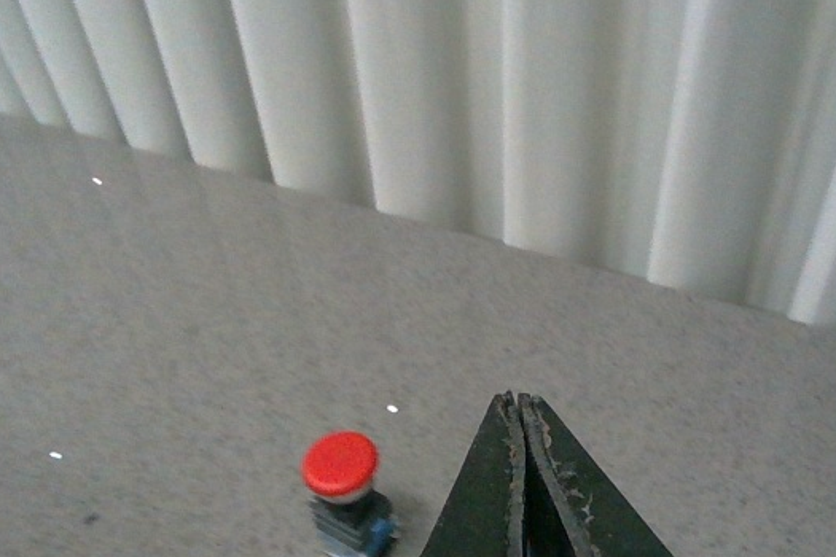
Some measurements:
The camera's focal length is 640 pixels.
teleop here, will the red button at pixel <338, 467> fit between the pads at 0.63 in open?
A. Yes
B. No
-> B
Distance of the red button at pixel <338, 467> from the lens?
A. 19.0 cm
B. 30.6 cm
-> B
